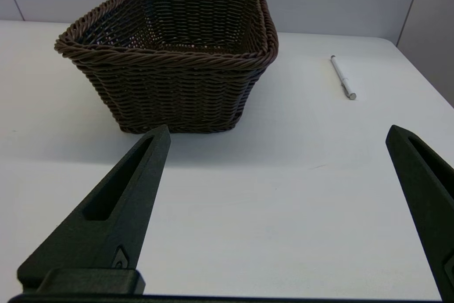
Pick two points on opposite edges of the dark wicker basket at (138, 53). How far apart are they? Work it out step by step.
True size ≈ 17.6 cm
Opposite edges: (71, 60), (273, 60)
Size in pixels = 273 - 71 = 202 px
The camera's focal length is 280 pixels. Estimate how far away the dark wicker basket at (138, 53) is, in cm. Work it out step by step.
Distance from the camera = focal length · true size / size in pixels = 280 · 17.6 / 202 = 24.4 cm
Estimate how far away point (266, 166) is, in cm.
29.3
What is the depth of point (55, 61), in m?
0.475
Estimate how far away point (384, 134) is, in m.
0.345
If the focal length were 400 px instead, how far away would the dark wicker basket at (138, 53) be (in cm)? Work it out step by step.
Distance from the camera = focal length · true size / size in pixels = 400 · 17.6 / 202 = 34.9 cm
